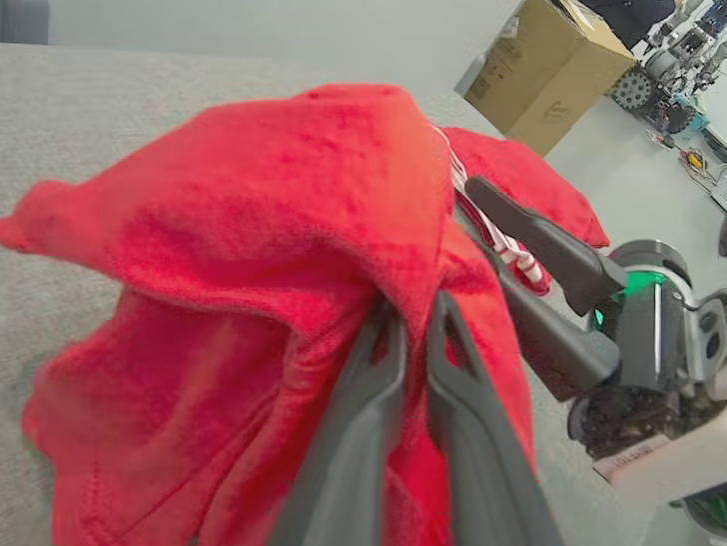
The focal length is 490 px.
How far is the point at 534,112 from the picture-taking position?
3.731 ft

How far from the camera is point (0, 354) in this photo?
0.169 metres

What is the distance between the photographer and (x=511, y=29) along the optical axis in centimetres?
109.3

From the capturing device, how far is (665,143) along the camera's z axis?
2.503 meters

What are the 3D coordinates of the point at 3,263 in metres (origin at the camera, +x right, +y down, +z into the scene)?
(-0.135, -0.004, 0.188)

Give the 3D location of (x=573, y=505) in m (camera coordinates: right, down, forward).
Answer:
(0.118, 0.131, 0.265)

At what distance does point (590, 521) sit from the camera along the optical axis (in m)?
0.266

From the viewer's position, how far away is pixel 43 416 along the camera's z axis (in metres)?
0.156

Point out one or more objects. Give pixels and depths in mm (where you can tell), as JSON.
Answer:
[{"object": "red garment", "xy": [240, 266]}, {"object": "cardboard box", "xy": [549, 71], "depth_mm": 1069}]

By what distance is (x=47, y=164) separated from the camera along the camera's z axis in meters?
0.225

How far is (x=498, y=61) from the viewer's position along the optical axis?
1.131 metres
